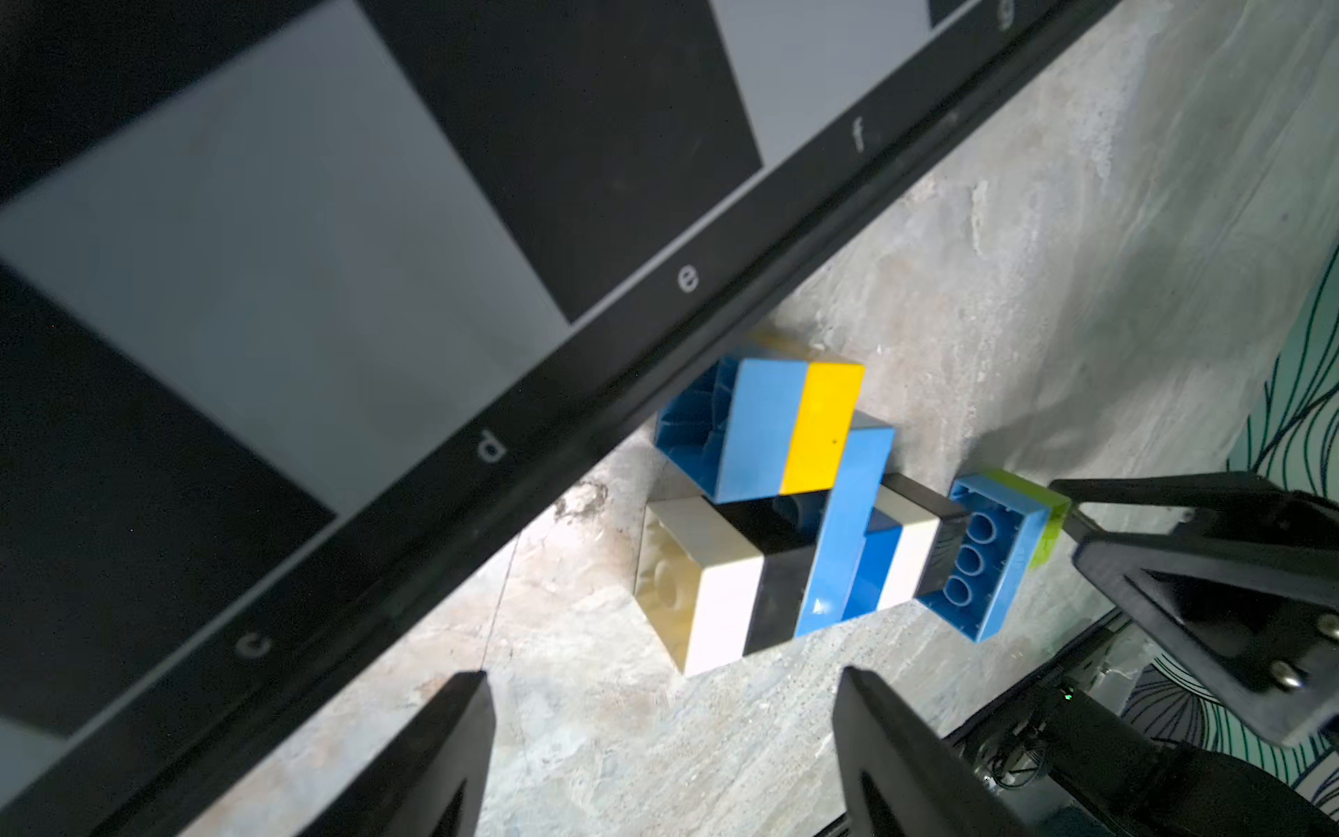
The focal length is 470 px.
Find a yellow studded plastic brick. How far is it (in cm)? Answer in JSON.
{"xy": [834, 379], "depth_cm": 11.3}
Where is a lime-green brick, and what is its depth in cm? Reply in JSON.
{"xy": [1025, 486], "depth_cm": 20.9}
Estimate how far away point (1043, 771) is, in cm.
36.7
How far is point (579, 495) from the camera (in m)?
0.128
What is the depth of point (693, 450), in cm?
12.7
